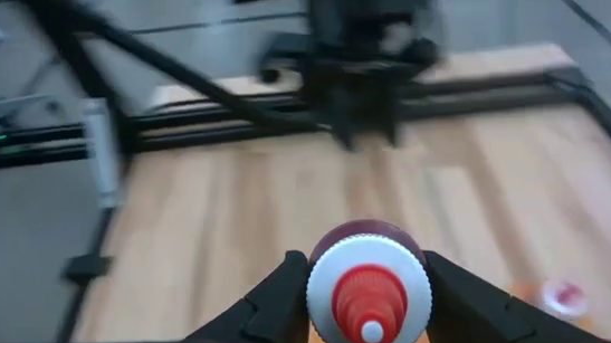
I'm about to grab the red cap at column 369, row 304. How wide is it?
16 millimeters
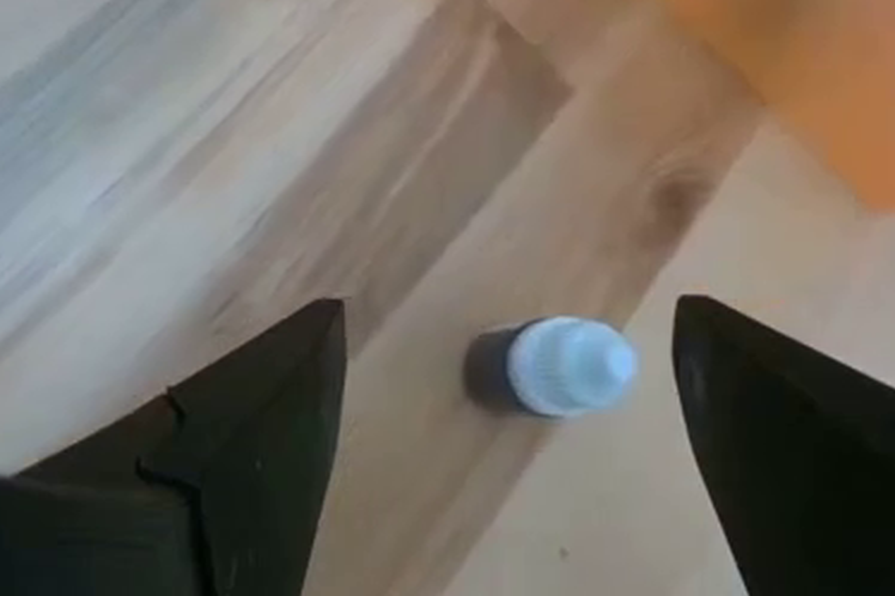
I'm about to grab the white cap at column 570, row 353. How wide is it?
17 millimeters
